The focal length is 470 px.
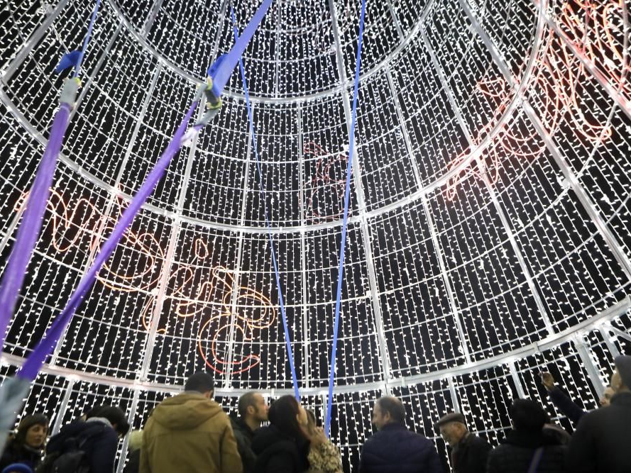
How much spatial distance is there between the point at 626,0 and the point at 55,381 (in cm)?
1455

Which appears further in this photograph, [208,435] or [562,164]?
[562,164]

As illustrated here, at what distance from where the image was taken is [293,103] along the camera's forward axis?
17.1m

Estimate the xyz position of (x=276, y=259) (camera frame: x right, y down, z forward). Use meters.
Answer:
(-1.28, 0.74, 15.37)

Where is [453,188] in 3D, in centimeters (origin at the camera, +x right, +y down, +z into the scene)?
(382, -133, 1303)

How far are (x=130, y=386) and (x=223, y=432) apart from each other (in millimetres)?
9826

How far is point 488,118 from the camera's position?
12.5 metres

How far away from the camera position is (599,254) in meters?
9.52

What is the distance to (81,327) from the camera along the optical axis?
39.8ft

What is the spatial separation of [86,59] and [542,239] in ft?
41.7

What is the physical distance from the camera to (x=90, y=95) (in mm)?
13043

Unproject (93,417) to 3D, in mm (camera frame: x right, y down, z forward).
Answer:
(-2430, 1979, 5132)

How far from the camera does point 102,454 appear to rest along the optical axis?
4634mm

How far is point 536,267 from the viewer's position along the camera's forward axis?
10.7m

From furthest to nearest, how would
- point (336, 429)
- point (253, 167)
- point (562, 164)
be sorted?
point (253, 167) → point (336, 429) → point (562, 164)

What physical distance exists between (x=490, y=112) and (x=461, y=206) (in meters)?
2.56

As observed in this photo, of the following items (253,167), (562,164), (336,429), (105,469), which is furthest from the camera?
(253,167)

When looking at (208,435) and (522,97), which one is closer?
(208,435)

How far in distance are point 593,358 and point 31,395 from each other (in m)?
12.2

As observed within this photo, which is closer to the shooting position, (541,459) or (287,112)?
(541,459)

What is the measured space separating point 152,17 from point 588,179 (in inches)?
520

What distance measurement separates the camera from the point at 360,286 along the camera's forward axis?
46.6 ft

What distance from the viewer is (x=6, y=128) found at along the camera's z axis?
419 inches
